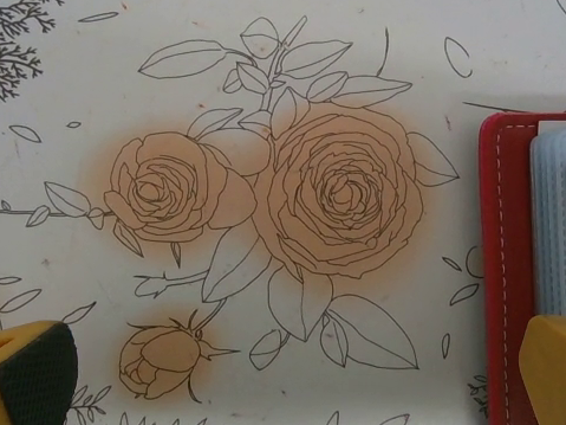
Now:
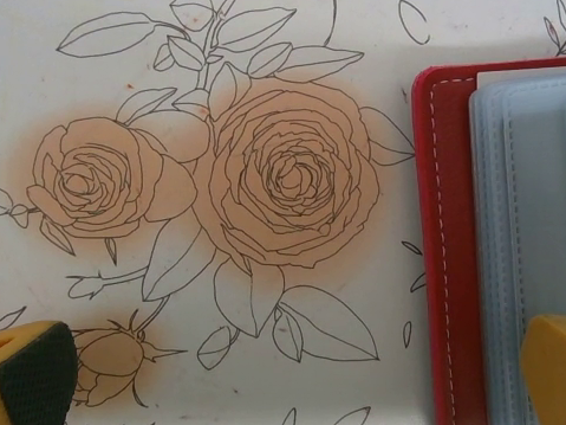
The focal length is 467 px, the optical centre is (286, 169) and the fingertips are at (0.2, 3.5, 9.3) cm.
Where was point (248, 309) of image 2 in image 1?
[299, 314]
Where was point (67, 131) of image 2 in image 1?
[143, 144]
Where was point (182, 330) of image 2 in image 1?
[237, 331]
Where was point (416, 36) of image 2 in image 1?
[460, 70]
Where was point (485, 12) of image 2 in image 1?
[523, 50]
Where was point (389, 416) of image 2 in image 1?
[426, 424]
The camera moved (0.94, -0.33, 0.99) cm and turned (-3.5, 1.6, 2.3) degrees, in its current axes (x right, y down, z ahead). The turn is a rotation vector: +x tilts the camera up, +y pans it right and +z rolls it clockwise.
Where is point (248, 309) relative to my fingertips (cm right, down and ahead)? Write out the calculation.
In image 1: (299, 314)
Lens distortion: small
With the camera's turn undone = (299, 314) rotated by (3.5, -1.6, -2.3) degrees = (291, 283)
Parallax in x = 291 - 248 = 43 px
Pixels from centre = 291 - 286 = 5 px
Depth = (focal length * move right - pixels from centre * move ahead) / parallax = (467 * 0.94 - 5 * 0.99) / 43 = (438.98 - 4.95) / 43 = 434.03 / 43 = 10.1 cm
Right of the camera = (x - centre x) * depth / focal length = (248 - 286) * 10.1 / 467 = -0.8 cm
Down from the camera = (y - centre y) * depth / focal length = (309 - 169) * 10.1 / 467 = 3.0 cm
Offset = (right, down, depth) - fingertips = (-0.8, 3.0, 10.1) - (0.2, 3.5, 9.3) = (-1.0, -0.5, 0.8) cm
Would the fingertips close on that exact spot? maybe
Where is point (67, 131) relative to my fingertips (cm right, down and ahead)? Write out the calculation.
In image 1: (143, 144)
Lens distortion: small
With the camera's turn undone = (143, 144) rotated by (3.5, -1.6, -2.3) degrees = (126, 121)
Parallax in x = 126 - 67 = 59 px
Pixels from centre = 126 - 286 = -160 px
Depth = (focal length * move right - pixels from centre * move ahead) / parallax = (467 * 0.94 - (-160) * 0.99) / 59 = (438.98 - (-158.4)) / 59 = 597.38 / 59 = 10.1 cm
Right of the camera = (x - centre x) * depth / focal length = (67 - 286) * 10.1 / 467 = -4.7 cm
Down from the camera = (y - centre y) * depth / focal length = (131 - 169) * 10.1 / 467 = -0.8 cm
Offset = (right, down, depth) - fingertips = (-4.7, -0.8, 10.1) - (0.2, 3.5, 9.3) = (-4.9, -4.3, 0.8) cm
Would the fingertips close on that exact spot? no
